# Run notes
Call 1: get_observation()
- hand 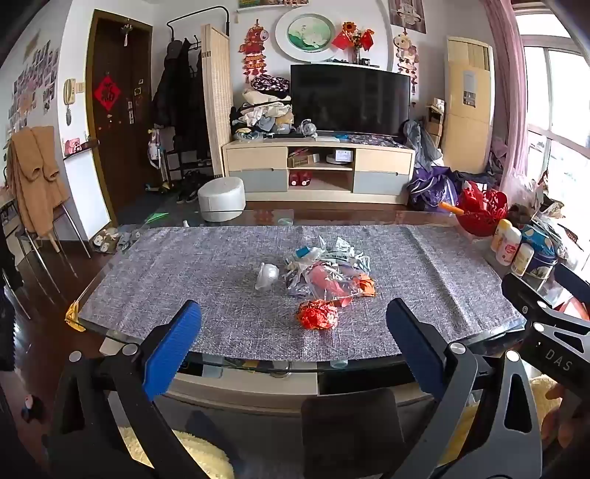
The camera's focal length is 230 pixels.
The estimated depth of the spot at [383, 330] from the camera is one foot.
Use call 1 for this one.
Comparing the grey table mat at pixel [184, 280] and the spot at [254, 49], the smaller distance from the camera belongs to the grey table mat at pixel [184, 280].
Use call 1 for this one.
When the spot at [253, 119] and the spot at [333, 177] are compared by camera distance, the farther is the spot at [333, 177].
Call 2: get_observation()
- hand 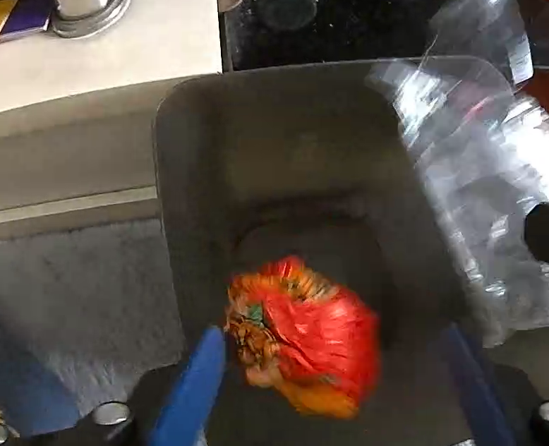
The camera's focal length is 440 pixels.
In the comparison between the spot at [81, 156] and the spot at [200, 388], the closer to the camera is the spot at [200, 388].
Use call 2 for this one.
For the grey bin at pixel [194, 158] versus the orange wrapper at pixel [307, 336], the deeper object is the grey bin.
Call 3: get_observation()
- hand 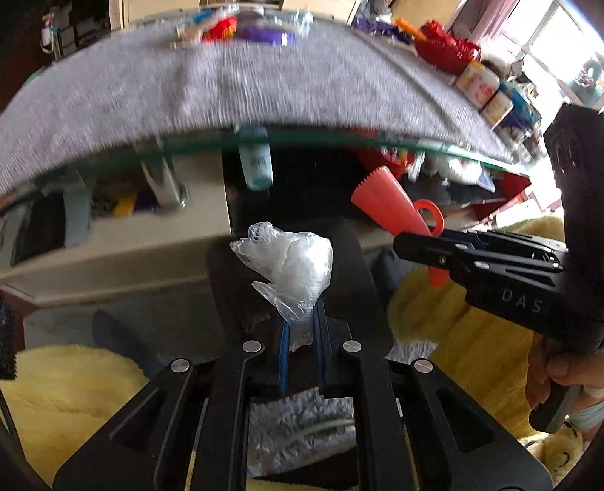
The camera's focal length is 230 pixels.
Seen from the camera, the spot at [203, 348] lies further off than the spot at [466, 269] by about one foot.
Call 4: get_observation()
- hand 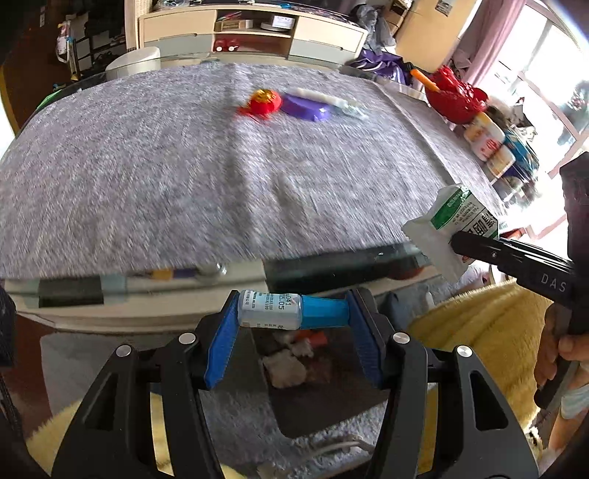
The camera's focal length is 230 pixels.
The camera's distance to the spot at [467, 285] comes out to two feet.
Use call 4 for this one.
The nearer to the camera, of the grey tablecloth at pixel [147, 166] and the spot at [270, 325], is the spot at [270, 325].
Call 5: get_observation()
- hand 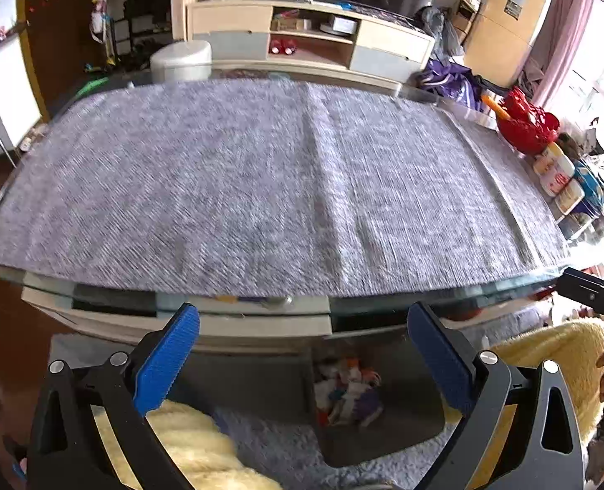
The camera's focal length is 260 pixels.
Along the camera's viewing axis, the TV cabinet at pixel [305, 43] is four feet out.
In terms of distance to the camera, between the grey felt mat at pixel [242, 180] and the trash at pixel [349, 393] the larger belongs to the trash.
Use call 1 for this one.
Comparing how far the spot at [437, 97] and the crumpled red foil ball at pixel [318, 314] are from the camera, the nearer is the crumpled red foil ball at pixel [318, 314].
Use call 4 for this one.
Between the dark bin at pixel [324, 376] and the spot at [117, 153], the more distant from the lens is the dark bin at pixel [324, 376].
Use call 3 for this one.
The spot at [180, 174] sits one foot from the camera.
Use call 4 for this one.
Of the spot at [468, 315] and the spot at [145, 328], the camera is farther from the spot at [145, 328].
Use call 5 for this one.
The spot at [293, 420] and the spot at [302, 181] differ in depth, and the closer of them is the spot at [302, 181].
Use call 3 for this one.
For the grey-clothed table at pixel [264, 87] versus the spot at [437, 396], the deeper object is the grey-clothed table at pixel [264, 87].
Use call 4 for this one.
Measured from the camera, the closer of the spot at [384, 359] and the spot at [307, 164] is the spot at [384, 359].
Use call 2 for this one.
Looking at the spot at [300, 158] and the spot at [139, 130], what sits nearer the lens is the spot at [300, 158].
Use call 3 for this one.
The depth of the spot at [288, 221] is one foot.
